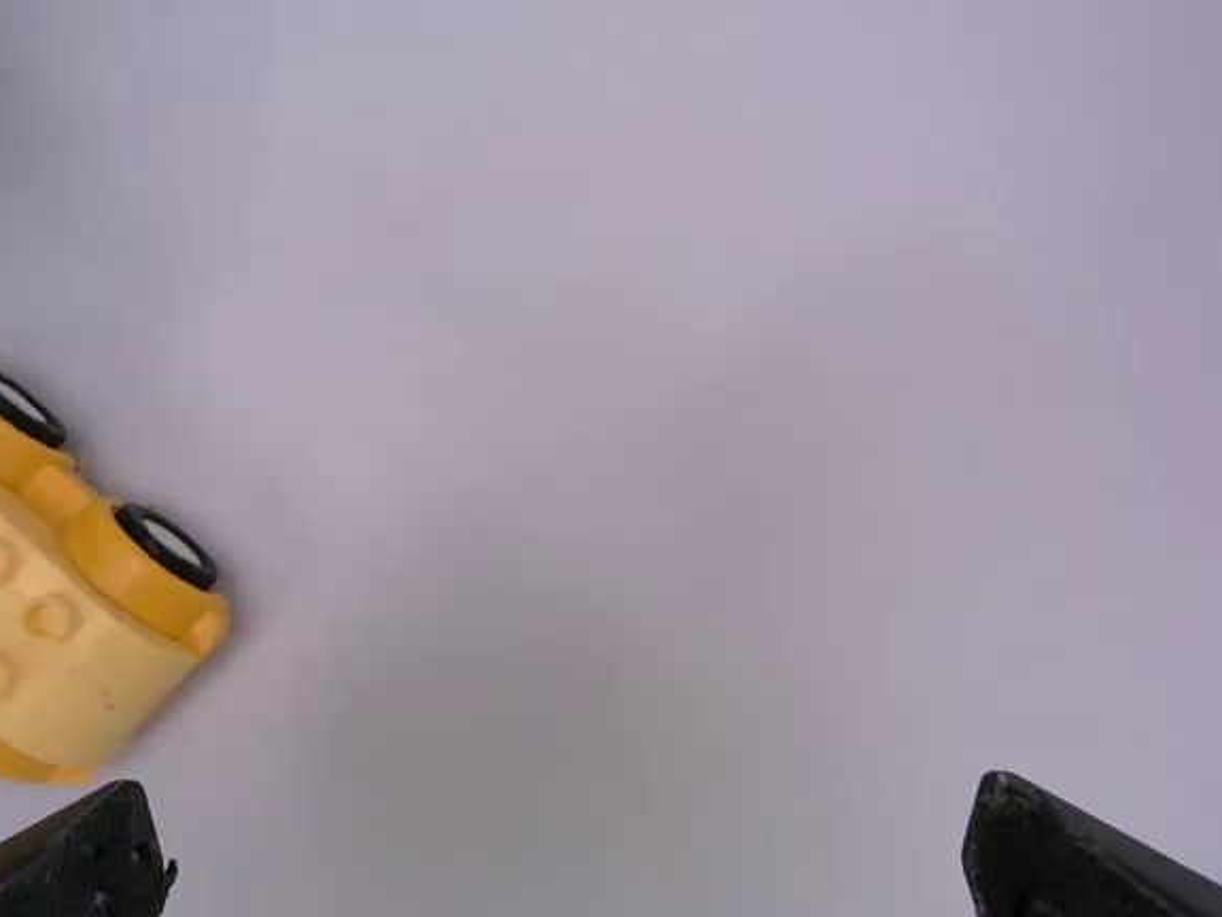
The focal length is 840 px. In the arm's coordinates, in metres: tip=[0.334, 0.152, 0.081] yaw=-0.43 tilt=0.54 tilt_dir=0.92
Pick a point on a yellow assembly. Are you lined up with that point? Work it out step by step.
Yellow assembly: pixel (49, 606)
Where the gripper would land: (506, 689)
Gap right in the image ≈ -0.093 m
Gap up in the image ≈ 0.023 m
Image right, in the arm's axes = (cos(yaw), sin(yaw)) = (cos(-0.43), sin(-0.43)) = (0.909, -0.417)
Image up, in the arm's axes = (-sin(yaw), cos(yaw)) = (0.417, 0.909)
Move = gap right × image right + gap up × image up = -0.093 × (0.909, -0.417) + 0.023 × (0.417, 0.909) = (-0.075, 0.060) m
Goal = tip + move = (0.334, 0.152) + (-0.075, 0.060) = (0.259, 0.212) m
Distance to move = √((-0.075)² + 0.060²) = 0.096 m
Lined up (within 0.02 m)? 0.096 ≥ 0.02, so no
